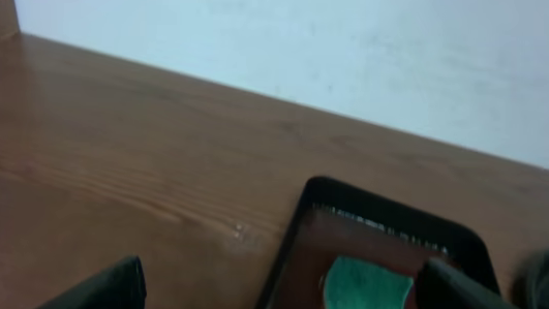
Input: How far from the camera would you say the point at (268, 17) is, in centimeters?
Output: ~55 centimeters
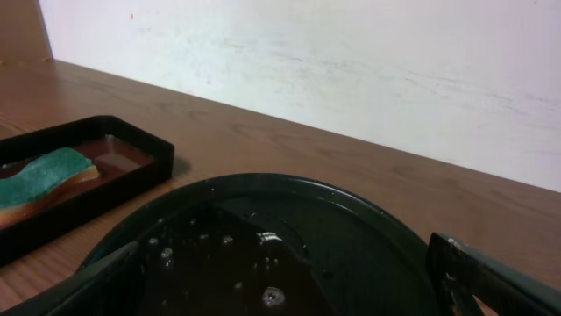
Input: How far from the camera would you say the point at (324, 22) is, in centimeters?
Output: ~54 centimeters
